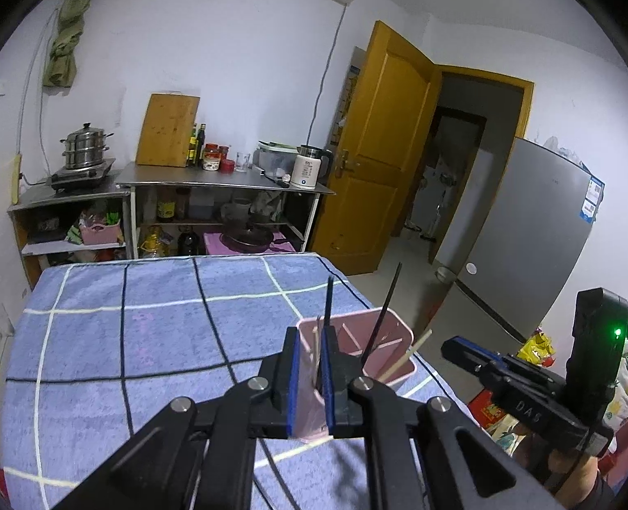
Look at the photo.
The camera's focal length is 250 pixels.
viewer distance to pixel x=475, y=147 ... 229.3 centimeters.
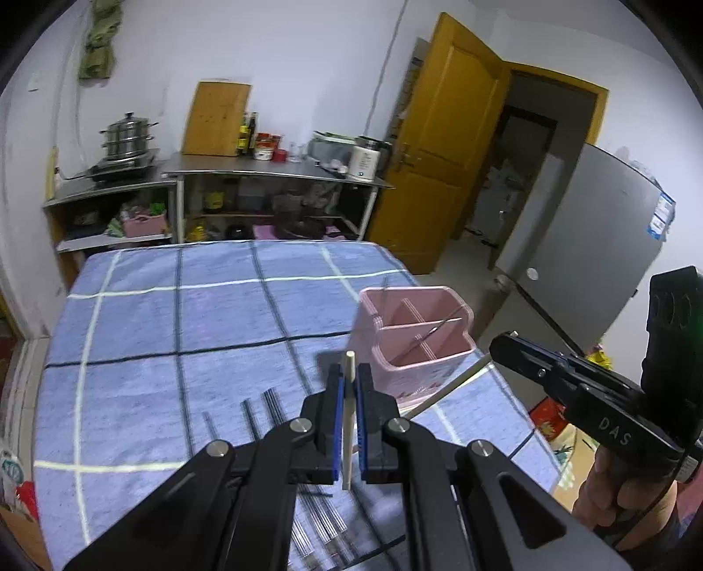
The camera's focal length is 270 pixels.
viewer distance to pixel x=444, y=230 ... 202.0 centimeters.
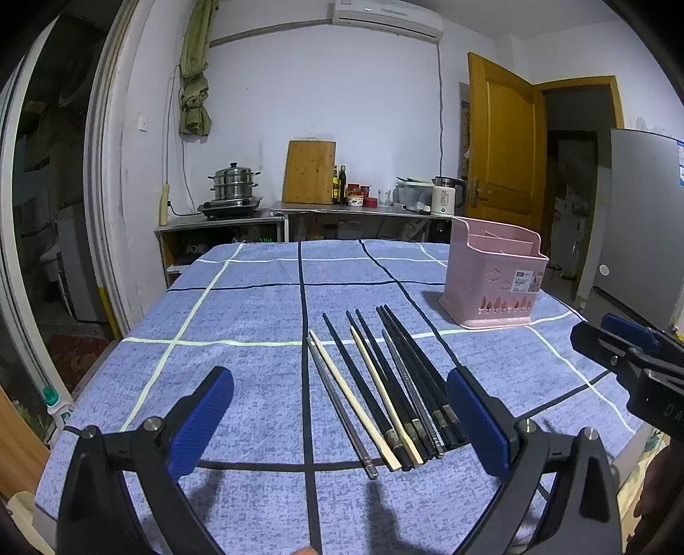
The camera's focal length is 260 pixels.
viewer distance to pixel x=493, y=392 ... 21.5 centimeters.
